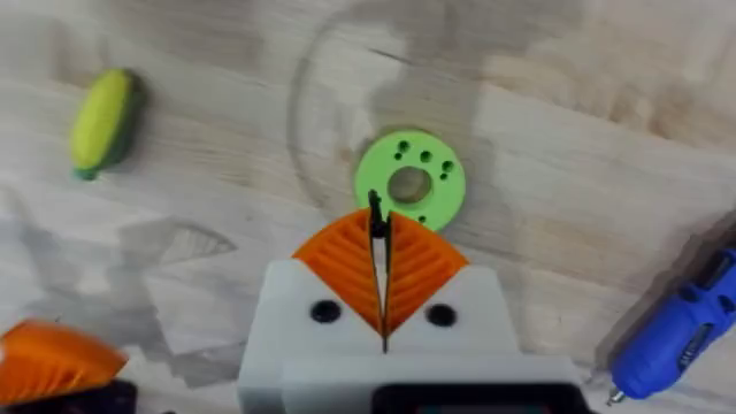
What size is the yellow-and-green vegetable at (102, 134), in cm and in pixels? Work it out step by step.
Physical size ≈ 9.3 cm
Opposite edges: (87, 179), (125, 68)
Apparent size = sqrt((125 - 87)^2 + (179 - 68)^2) = 117 px
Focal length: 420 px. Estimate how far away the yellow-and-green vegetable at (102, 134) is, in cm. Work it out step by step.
Distance from the camera = focal length * physical size / apparent size = 420 * 9.3 / 117 = 33.4 cm
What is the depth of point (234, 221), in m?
0.372
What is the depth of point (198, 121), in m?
0.343
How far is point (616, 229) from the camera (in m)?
0.369
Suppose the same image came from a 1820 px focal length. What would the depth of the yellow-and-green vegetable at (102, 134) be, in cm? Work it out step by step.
Distance from the camera = focal length * physical size / apparent size = 1820 * 9.3 / 117 = 144.7 cm
